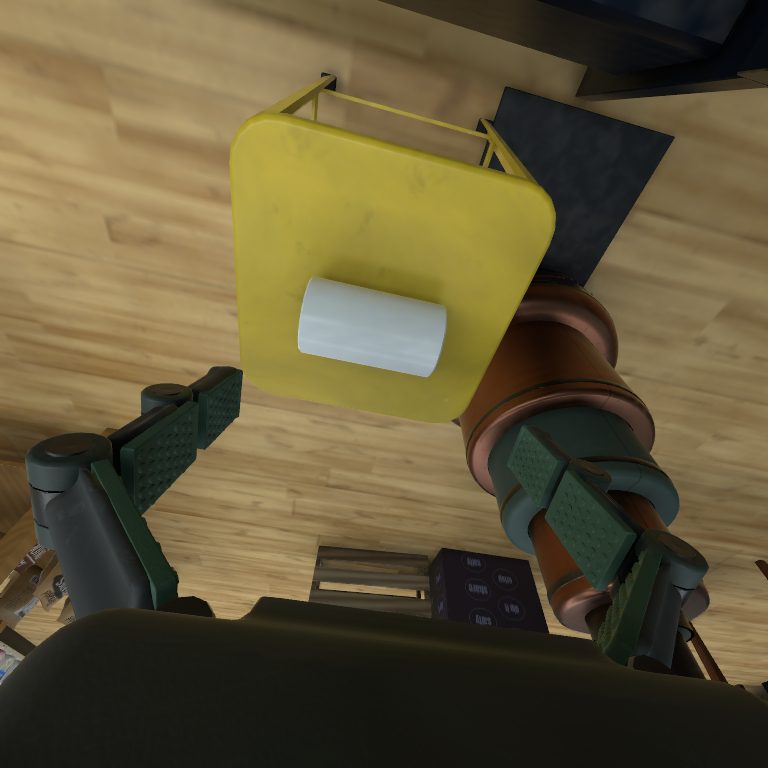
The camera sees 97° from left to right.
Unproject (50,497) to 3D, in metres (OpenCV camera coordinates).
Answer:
(-0.078, 0.027, 0.080)

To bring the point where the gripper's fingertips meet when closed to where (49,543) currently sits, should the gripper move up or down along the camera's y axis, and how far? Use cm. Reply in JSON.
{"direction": "down", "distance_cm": 2.2}

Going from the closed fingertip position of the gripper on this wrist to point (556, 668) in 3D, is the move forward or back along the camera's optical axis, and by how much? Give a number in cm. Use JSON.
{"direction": "back", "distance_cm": 12.7}

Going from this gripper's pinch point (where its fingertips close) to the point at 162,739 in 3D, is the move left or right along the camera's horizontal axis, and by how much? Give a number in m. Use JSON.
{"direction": "left", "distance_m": 0.018}

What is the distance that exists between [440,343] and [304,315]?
11.3 cm

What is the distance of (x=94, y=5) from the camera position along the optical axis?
0.67m

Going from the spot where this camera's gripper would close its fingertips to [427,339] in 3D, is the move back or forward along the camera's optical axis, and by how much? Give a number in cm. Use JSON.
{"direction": "forward", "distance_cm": 11.3}

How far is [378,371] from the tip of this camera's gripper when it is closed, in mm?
215

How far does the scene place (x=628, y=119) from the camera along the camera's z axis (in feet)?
2.43

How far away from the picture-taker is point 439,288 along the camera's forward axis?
0.32 meters

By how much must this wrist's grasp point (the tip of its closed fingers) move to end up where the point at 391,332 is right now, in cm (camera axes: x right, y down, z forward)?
(0.7, -6.0, 11.0)

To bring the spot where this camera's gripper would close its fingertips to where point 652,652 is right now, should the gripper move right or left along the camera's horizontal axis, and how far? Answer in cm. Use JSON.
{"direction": "right", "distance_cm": 5.8}

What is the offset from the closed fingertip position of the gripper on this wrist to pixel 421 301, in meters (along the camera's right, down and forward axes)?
(0.034, -0.091, 0.131)

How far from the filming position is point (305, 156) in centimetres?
25.9

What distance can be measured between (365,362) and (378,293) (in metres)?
0.06

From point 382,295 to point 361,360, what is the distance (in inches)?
2.30

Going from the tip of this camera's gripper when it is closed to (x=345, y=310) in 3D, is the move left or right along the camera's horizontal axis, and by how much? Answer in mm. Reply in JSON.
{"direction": "left", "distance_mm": 31}

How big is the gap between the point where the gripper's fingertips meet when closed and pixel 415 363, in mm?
131

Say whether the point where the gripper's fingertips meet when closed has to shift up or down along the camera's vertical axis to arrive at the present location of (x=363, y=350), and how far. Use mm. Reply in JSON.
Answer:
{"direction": "up", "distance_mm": 46}

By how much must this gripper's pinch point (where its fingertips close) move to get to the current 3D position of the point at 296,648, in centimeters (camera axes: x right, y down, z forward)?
(-0.9, 1.2, -13.2)
